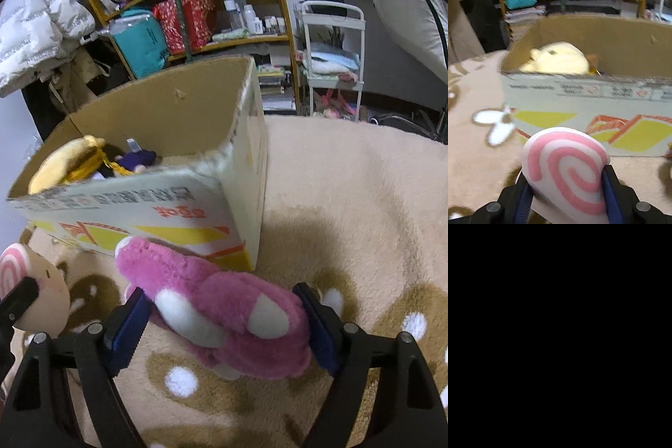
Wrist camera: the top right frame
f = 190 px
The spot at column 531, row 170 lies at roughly 10.7 cm from the camera.
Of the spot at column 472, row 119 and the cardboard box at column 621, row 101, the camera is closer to the cardboard box at column 621, row 101.
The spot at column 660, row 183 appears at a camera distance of 18.2 cm.
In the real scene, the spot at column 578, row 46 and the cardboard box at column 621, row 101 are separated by 14.6 cm, point to point.
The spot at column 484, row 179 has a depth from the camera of 20.0 cm.
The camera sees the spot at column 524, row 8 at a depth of 82.3 cm.
